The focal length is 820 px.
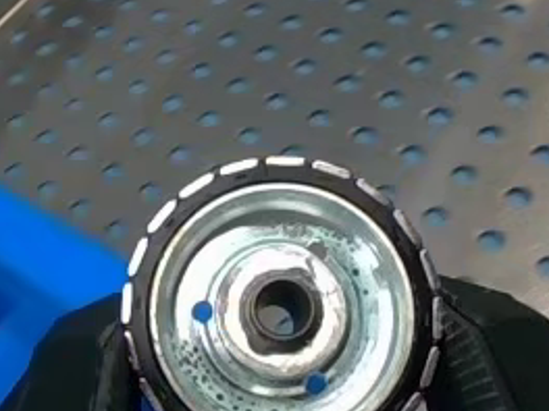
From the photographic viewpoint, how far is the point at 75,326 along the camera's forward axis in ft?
0.303

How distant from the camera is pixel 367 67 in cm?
26.0

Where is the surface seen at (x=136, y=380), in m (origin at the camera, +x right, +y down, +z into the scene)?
(-0.016, 0.021, 0.095)

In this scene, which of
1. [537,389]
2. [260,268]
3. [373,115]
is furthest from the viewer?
[373,115]

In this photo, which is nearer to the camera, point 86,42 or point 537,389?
point 537,389

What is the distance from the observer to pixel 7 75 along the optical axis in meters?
0.282

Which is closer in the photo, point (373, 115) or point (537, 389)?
point (537, 389)

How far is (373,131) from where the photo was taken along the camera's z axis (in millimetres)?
246

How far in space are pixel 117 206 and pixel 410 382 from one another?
0.540 ft

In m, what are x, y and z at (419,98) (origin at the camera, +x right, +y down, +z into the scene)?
(0.042, -0.032, 0.249)

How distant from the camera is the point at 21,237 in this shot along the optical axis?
0.155 metres

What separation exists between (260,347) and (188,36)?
201 millimetres

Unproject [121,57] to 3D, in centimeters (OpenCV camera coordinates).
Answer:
(-5.3, -5.1, 28.0)

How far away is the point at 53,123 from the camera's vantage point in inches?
10.53

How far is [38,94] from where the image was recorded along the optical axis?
0.904 feet

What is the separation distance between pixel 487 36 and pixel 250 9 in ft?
0.261

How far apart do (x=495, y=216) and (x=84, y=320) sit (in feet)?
0.491

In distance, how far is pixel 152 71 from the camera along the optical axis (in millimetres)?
274

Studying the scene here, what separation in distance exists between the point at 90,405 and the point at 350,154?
172 mm

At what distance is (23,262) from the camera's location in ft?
0.498

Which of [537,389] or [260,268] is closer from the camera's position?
[537,389]

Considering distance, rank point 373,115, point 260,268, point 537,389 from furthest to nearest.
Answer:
point 373,115, point 260,268, point 537,389

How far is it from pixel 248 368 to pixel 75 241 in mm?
69
